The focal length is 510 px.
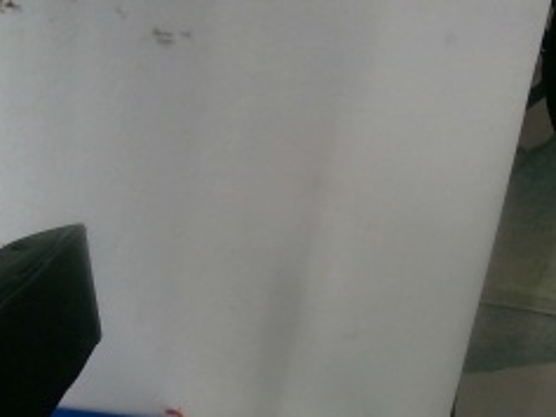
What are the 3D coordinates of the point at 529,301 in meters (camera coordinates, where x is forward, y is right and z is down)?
(0.345, 0.175, 0.064)

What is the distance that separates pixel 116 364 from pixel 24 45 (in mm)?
155

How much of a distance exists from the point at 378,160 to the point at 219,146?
7.3cm

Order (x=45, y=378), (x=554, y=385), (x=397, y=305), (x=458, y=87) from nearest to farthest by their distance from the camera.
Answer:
1. (x=45, y=378)
2. (x=458, y=87)
3. (x=397, y=305)
4. (x=554, y=385)

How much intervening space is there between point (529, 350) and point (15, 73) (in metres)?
0.366

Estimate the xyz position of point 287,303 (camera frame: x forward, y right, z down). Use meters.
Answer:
(0.249, 0.005, 0.047)

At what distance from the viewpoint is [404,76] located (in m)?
0.223

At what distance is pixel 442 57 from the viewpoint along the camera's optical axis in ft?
0.726

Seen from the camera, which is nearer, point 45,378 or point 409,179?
point 45,378

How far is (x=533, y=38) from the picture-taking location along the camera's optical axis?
0.219m

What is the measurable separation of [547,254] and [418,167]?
17.4cm

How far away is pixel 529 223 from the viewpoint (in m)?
0.356

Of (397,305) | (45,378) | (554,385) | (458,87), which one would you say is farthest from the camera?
(554,385)

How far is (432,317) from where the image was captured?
0.249m

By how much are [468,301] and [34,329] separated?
8.58 inches

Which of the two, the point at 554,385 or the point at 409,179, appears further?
the point at 554,385

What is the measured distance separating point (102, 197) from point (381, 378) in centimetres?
16.4

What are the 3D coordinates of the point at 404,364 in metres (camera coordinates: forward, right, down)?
(0.255, 0.065, 0.080)

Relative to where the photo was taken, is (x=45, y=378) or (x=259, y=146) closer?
(x=45, y=378)

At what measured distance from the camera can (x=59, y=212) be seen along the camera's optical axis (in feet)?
0.789

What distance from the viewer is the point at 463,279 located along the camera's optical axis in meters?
0.244

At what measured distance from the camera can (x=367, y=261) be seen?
0.797 feet

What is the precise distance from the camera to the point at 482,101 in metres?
0.225
